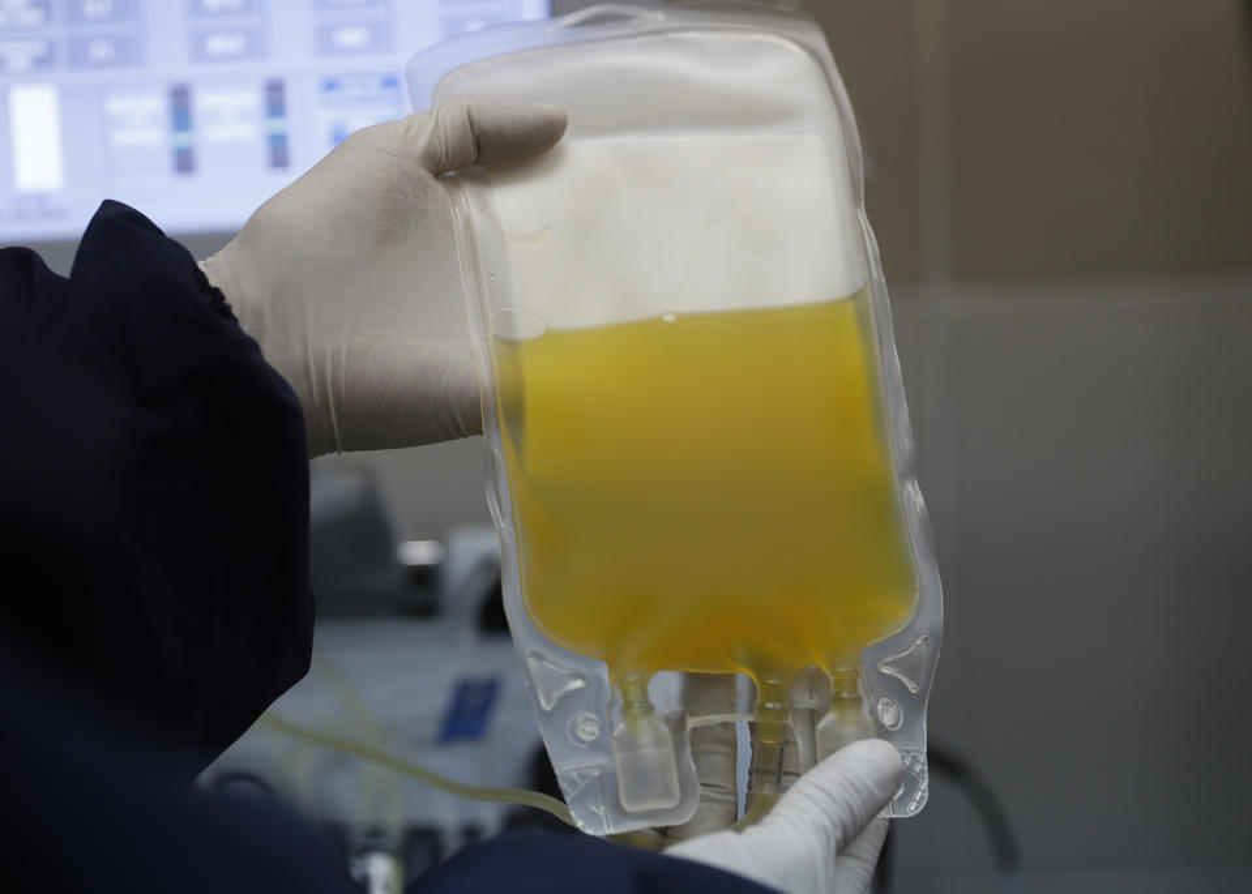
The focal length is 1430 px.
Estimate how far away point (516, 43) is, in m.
0.449
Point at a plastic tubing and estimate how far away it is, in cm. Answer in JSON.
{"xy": [418, 769], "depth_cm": 49.4}
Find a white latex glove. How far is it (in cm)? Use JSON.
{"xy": [375, 276], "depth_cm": 47.3}
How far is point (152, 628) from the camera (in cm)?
38.7
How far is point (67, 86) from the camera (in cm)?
59.7
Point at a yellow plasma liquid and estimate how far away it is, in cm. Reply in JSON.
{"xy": [708, 490], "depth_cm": 39.3}
